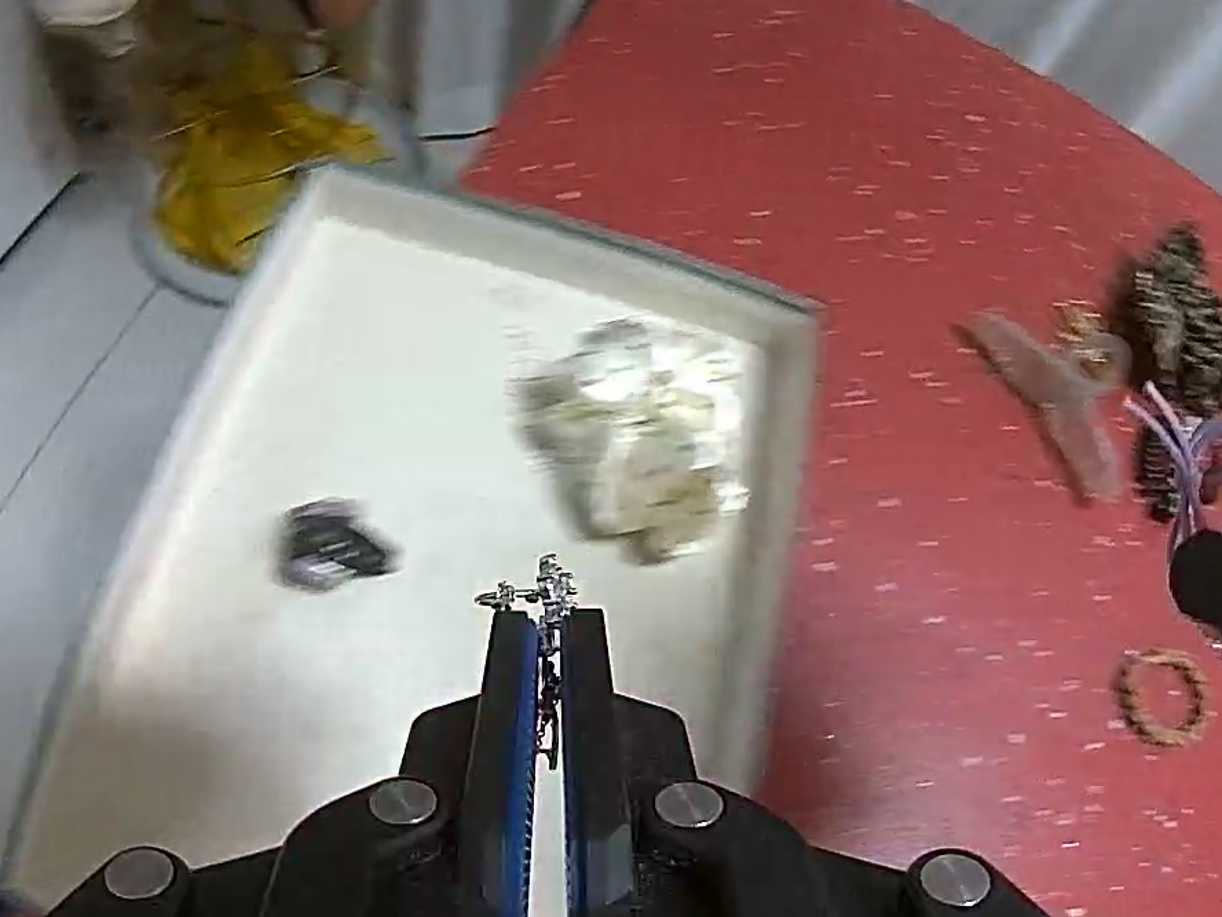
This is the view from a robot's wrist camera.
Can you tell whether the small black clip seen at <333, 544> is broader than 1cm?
yes
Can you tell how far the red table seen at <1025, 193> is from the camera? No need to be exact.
Somewhere near 44cm.
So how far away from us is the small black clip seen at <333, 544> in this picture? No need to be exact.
Its depth is about 26cm.
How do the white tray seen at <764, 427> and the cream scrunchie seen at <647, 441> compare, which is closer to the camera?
That's the cream scrunchie.
